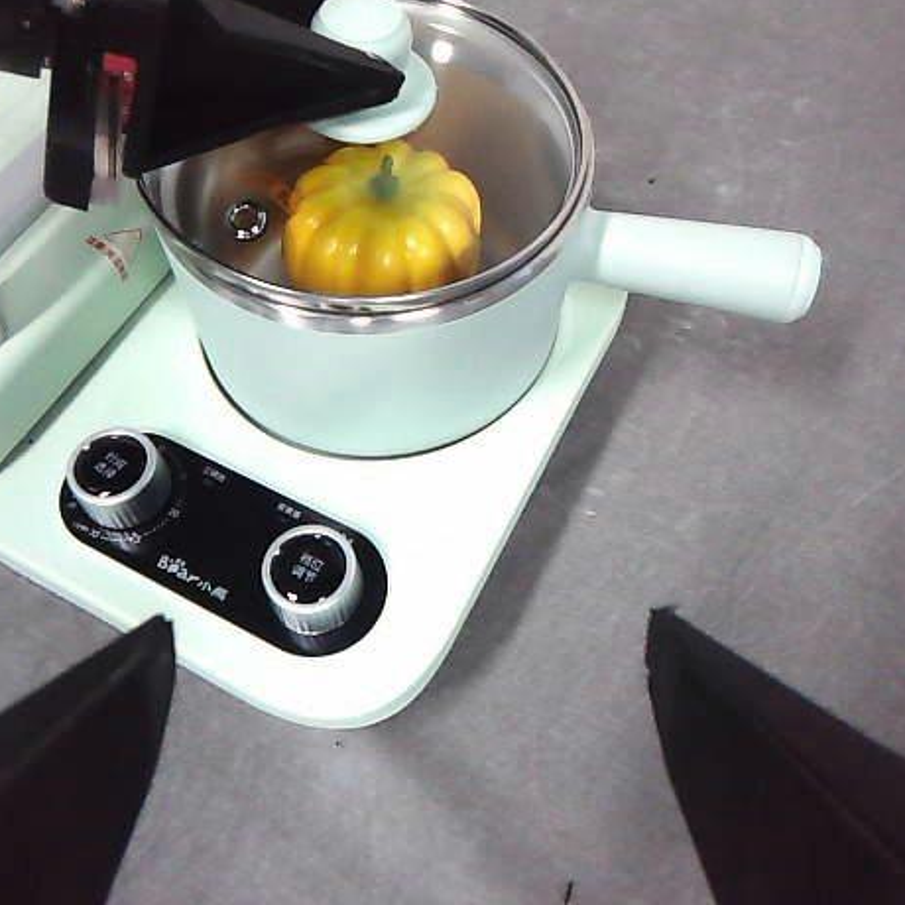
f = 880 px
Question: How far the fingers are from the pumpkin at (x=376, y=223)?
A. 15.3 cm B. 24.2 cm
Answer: B

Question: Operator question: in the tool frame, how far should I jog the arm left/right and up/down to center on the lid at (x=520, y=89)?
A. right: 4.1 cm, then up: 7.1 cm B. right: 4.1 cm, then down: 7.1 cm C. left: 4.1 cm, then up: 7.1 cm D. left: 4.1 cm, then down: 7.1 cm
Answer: A

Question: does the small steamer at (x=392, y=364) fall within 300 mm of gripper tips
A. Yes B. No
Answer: A

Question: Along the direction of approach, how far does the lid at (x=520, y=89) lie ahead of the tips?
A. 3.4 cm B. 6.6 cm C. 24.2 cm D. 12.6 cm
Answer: C

